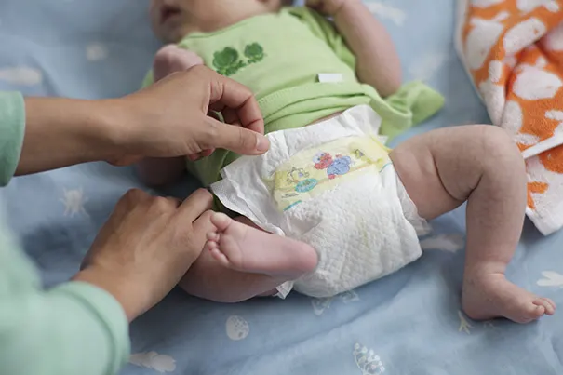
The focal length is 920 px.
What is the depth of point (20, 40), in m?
0.792
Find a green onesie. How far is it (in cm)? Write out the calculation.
Pixel: (297, 77)
Opposite edges: (149, 74), (442, 102)
Apparent size = sqrt((442 - 149)^2 + (102 - 74)^2) = 294 px
Physical size: about 23.0 cm
Distance from the camera = focal length * physical size / apparent size = 920 * 23.0 / 294 = 72.0 cm
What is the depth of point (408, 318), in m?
0.645
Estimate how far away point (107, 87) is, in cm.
79.4
